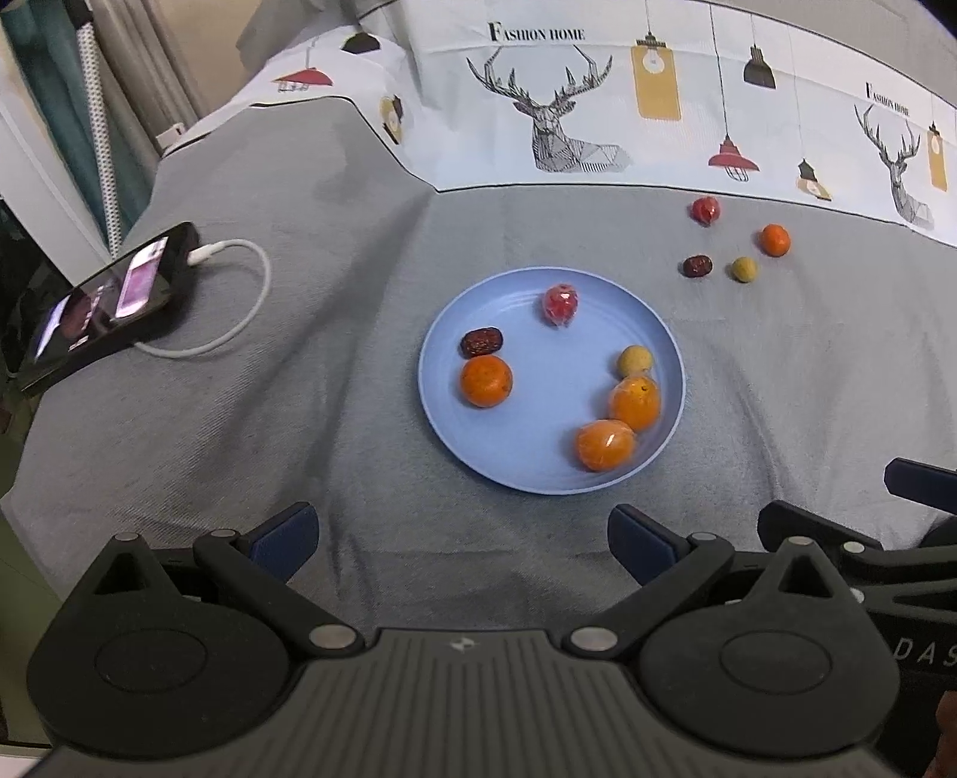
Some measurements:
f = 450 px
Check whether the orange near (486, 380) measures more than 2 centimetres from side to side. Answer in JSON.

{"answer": true}

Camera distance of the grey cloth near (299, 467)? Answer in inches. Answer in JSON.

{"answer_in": 9.4}

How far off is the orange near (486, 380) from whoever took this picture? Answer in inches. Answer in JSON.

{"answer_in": 12.3}

